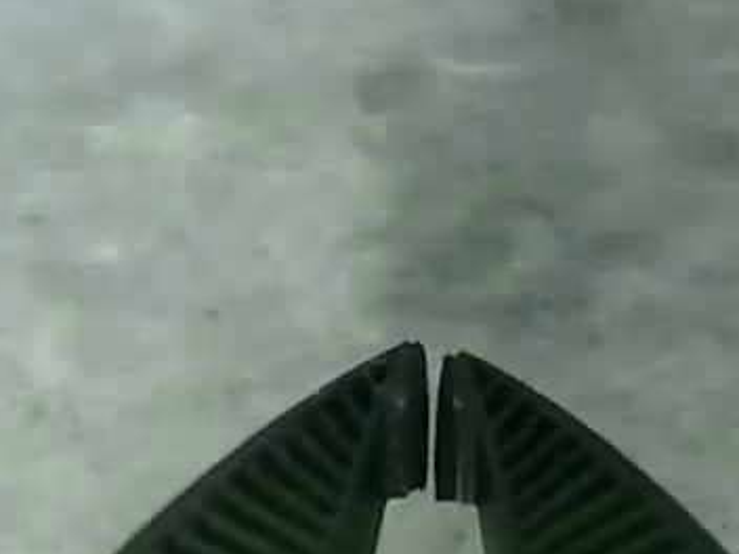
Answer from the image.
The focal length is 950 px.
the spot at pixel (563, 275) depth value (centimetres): 12.8
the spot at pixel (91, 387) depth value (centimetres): 14.3
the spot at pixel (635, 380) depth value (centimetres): 13.1
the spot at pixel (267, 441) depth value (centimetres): 10.7
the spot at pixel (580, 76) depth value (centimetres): 11.9
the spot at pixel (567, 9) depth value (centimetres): 11.7
